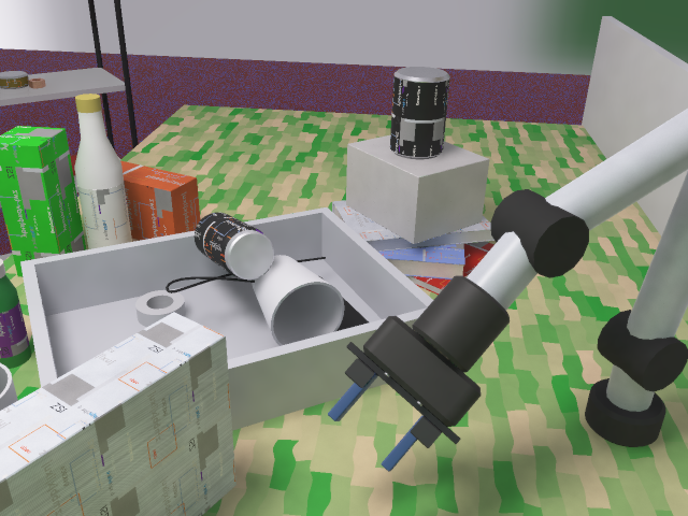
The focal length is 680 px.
Input: Depth reading at the cup located at (301,306)?
Output: 82.3 cm.
Input: Is it point (307,406) or the bottle located at (100,180) that's closer to the camera?
Output: Point (307,406).
Input: Need depth of the box located at (39,194) from the camera.
Output: 85.6 cm.
Input: Tell me the distance from the viewpoint to point (493,157).
Output: 139.0 cm.
Input: Would you say point (199,232) lies more than 54 cm from where the camera is? True or false?
Output: True.
Input: Checking: how far is point (63,171) from my camera right now?
Output: 89.3 cm.
